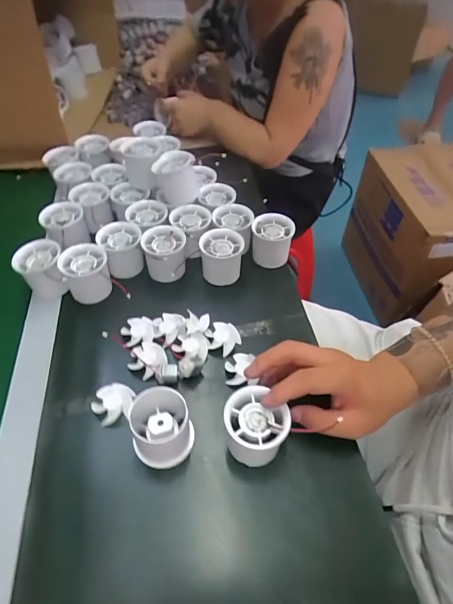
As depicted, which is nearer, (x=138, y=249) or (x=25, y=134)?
(x=138, y=249)

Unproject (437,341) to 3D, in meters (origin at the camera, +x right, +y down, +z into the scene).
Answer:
(0.211, 0.039, 0.384)

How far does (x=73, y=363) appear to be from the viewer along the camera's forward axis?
0.426 m

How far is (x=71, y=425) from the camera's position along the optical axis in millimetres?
374

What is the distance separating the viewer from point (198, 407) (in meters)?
0.394

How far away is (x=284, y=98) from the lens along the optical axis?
68.9 cm

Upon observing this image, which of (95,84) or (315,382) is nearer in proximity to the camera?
(315,382)

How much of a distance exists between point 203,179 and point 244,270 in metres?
0.168

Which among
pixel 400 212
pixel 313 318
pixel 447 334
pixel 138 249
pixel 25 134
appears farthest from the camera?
pixel 400 212

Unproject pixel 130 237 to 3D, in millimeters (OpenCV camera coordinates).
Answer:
(-124, -83, 497)

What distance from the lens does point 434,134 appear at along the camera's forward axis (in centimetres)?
219.9

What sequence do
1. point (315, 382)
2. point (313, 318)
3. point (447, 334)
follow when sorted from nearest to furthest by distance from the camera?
point (315, 382) < point (447, 334) < point (313, 318)

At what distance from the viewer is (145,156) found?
1.742 ft

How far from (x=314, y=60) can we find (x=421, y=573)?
711mm

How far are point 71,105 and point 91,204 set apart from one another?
0.469 meters

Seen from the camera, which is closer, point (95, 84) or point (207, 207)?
point (207, 207)

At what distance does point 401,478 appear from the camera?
430 mm

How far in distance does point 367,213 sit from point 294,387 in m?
1.191

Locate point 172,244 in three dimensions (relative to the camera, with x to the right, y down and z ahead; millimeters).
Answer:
(-70, -74, 495)

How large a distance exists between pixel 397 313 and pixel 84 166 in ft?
3.420

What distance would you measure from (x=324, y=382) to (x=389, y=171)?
4.255 ft

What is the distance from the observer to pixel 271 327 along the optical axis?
0.461 metres

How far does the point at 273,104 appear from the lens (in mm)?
697
